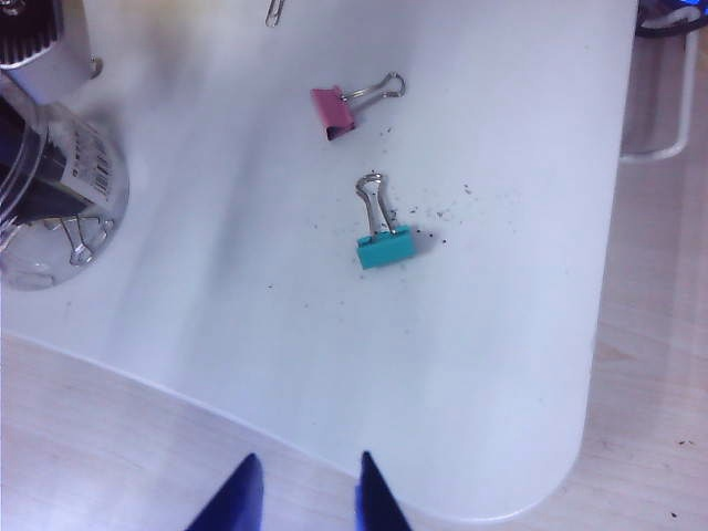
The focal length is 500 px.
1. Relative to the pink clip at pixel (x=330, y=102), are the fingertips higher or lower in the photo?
lower
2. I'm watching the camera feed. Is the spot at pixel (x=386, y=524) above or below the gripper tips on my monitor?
below
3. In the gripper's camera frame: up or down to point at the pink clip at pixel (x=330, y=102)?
up
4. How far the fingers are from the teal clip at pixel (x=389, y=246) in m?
0.143 metres
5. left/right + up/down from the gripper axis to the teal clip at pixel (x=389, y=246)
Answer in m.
right by 0.020 metres, down by 0.031 metres
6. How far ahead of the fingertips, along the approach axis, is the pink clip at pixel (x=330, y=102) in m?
0.205 metres
